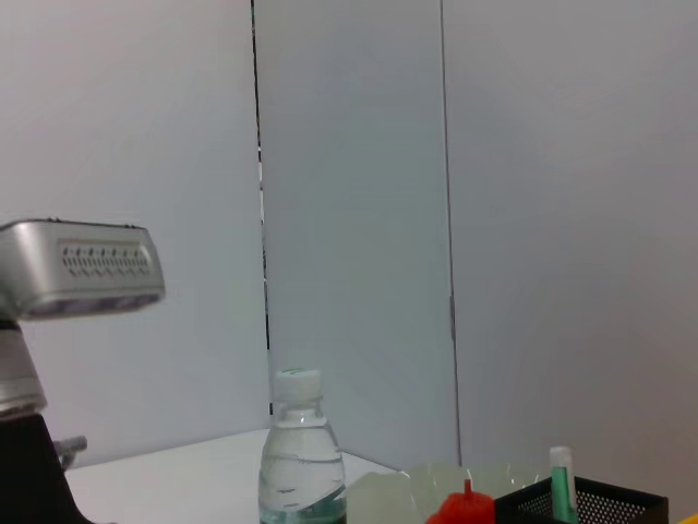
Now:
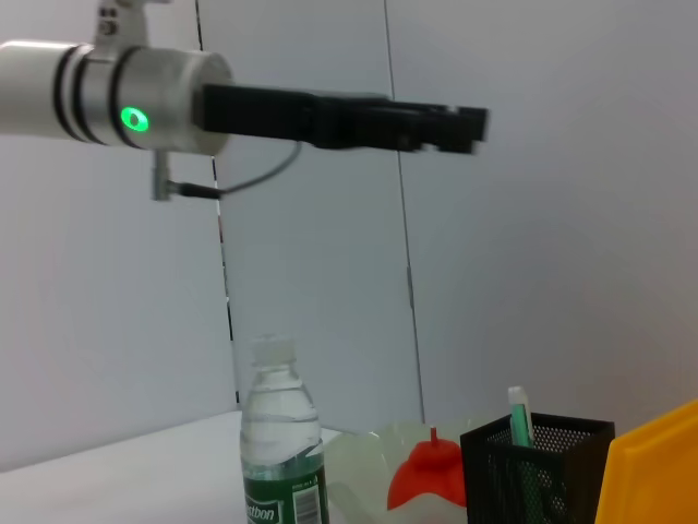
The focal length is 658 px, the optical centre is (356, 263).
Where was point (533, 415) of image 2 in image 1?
[577, 479]
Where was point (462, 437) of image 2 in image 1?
[497, 501]
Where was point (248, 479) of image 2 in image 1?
[264, 522]
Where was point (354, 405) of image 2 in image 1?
[388, 434]
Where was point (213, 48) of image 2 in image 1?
[267, 58]
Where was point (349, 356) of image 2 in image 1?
[385, 383]
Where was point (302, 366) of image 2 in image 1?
[337, 388]
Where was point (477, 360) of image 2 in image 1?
[519, 402]
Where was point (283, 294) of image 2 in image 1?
[321, 312]
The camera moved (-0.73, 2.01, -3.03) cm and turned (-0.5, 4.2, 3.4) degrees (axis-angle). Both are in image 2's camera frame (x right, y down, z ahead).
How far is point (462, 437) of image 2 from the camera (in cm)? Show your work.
Match in image 1: (497, 501)
Lens distortion: small
Corrected for the turn = (497, 501) rotated by (0.5, -4.2, -3.4) degrees = (460, 484)
Shift in y = 484 − 437 = 47 px
Pixels from centre = 484 − 263 = 221 px
Depth = (focal length × move down − pixels from centre × move ahead) / shift = (658 × 2.01 − 221 × (-3.03)) / 47 = (1322.58 − (-669.63)) / 47 = 1992.21 / 47 = 42.4 cm
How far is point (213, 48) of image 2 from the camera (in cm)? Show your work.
Match in image 1: (267, 58)
Lens distortion: small
Corrected for the turn = (267, 58) rotated by (0.5, -4.2, -3.4) degrees = (205, 56)
Shift in x = 205 − 213 = -8 px, too small to triangulate
Depth by eye ≈ 102.5 cm
